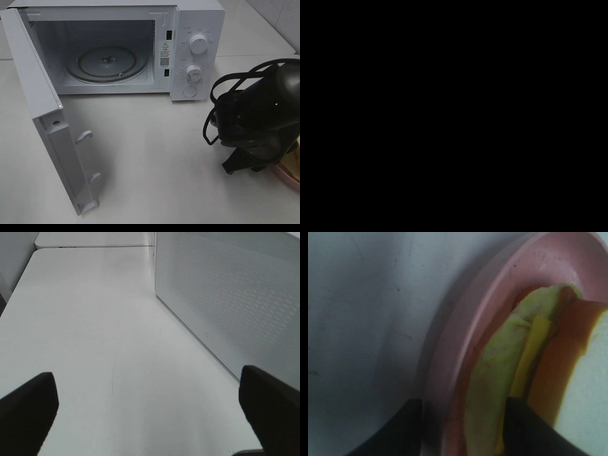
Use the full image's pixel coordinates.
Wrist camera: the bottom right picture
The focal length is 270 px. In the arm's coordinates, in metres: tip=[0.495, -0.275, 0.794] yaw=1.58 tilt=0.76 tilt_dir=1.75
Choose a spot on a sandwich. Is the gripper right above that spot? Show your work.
Sandwich: pixel (546, 391)
Spot straight below the gripper: (419, 394)
Error right in the picture: about 0.047 m
Error up in the picture: about 0.004 m
Picture right, in the arm's axes = (cos(yaw), sin(yaw)) = (cos(1.58), sin(1.58)) = (-0.009, 1.000)
Picture up, in the arm's axes = (-sin(yaw), cos(yaw)) = (-1.000, -0.009)
Move = error right * picture right + error up * picture up = 0.047 * (-0.009, 1.000) + 0.004 * (-1.000, -0.009) = (-0.004, 0.047) m
Target = tip + move = (0.495, -0.275) + (-0.004, 0.047) = (0.491, -0.228) m
Length of the move = sqrt((-0.004)^2 + 0.047^2) = 0.047 m
Lined up (within 0.02 m)? 0.047 >= 0.02, so no
